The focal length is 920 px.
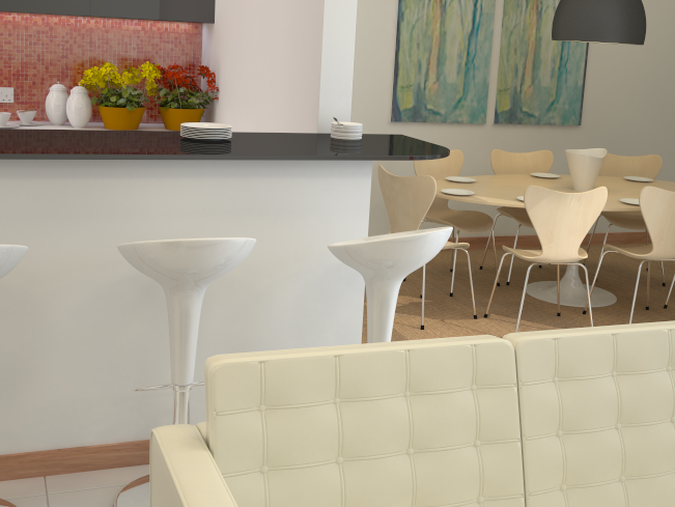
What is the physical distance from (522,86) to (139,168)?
4.68 m

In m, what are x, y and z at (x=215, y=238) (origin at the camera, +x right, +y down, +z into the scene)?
(-0.38, -0.05, 2.87)

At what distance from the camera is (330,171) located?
3.57 meters

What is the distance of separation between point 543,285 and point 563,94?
1.85 m

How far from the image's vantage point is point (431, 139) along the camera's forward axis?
23.5ft

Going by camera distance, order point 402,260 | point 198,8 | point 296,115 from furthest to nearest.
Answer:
1. point 198,8
2. point 296,115
3. point 402,260

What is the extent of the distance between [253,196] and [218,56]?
8.87 feet

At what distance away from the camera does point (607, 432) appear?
2430mm

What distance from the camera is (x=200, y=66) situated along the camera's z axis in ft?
20.2

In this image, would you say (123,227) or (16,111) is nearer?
(123,227)

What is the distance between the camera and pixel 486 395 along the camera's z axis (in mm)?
2313

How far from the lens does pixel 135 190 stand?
332 centimetres

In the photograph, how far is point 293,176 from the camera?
139 inches

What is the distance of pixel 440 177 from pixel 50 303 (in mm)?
3666

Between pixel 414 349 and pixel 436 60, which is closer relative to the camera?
pixel 414 349

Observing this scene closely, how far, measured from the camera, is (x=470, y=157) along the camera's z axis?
7.31 metres

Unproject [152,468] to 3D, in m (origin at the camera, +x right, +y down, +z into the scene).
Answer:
(-0.43, 0.49, 2.16)

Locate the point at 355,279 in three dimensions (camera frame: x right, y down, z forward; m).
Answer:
(0.07, 0.10, 3.72)

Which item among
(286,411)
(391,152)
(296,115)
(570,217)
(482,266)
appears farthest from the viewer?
(482,266)

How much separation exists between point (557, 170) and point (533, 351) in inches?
217

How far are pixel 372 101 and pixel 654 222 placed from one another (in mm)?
2411

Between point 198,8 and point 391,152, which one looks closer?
point 391,152

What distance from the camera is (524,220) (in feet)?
21.2
